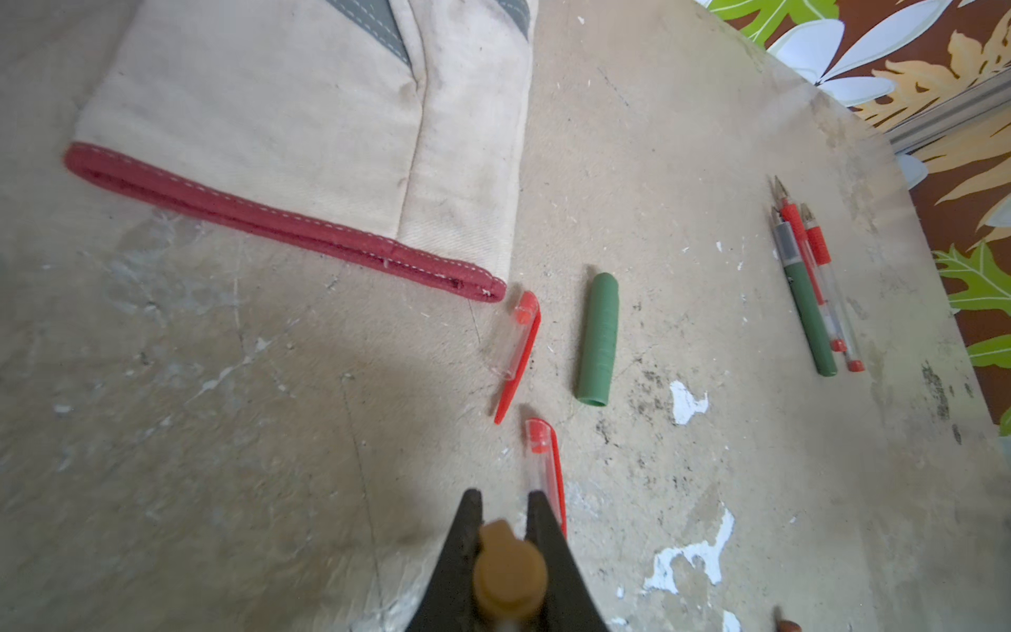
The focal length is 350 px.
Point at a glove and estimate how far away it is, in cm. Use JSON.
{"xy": [307, 136], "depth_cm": 12.0}
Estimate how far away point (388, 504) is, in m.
0.11
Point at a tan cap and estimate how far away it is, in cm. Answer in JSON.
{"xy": [508, 571], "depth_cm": 6.3}
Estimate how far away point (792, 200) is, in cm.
28.8
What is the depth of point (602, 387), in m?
0.15
